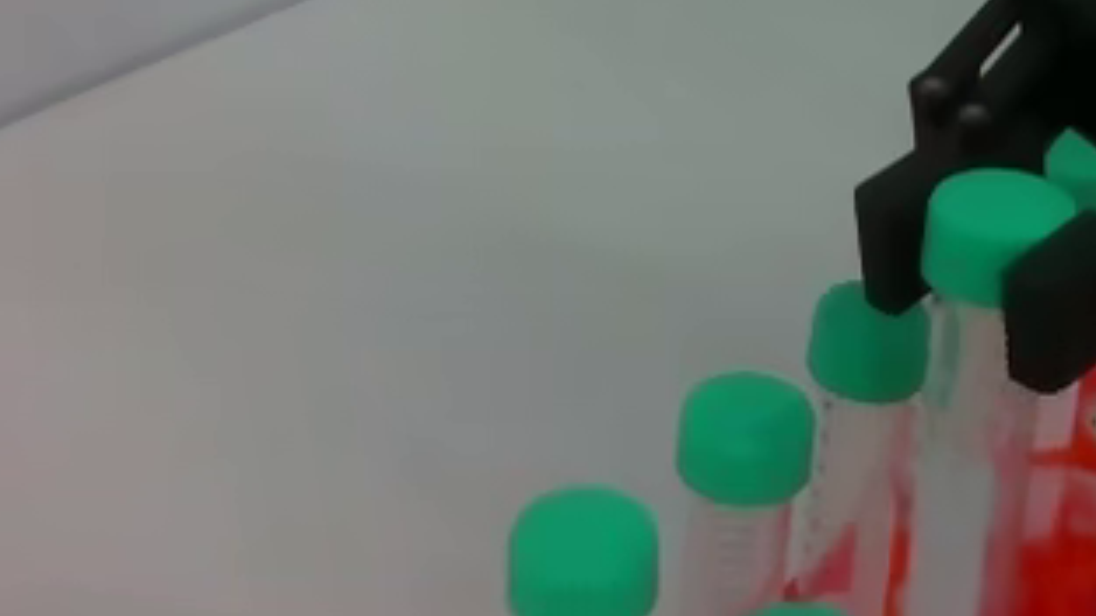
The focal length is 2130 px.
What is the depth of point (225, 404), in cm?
50.5
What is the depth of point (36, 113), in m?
0.613
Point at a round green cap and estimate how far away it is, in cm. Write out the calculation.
Position in the image: (583, 544)
Edge pixels: (509, 565), (656, 565)
Size in the image = 656 − 509 = 147 px
Actual size ≈ 2.0 cm
Distance from the camera = focal length × actual size ÷ size in the image = 2130 × 2.0 ÷ 147 = 29.0 cm
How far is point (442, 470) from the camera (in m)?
0.491
